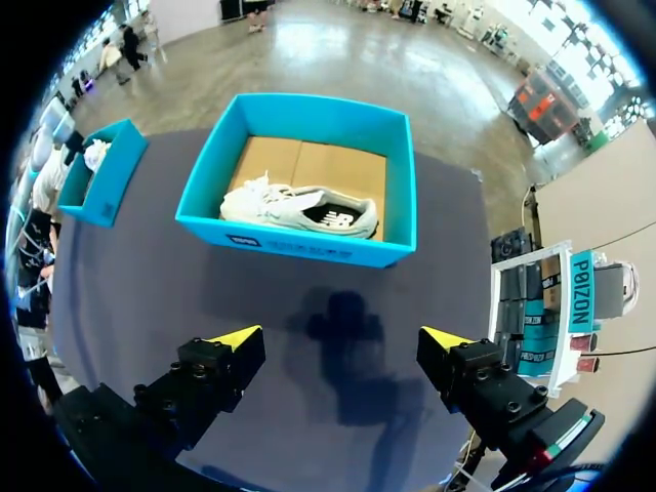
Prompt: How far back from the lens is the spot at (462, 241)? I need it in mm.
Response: 480

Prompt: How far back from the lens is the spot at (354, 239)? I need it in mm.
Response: 291

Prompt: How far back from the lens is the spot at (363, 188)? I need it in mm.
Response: 464

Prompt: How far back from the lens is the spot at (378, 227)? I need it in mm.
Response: 450

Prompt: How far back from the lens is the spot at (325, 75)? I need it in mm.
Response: 1670

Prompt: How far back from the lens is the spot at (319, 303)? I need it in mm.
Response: 399

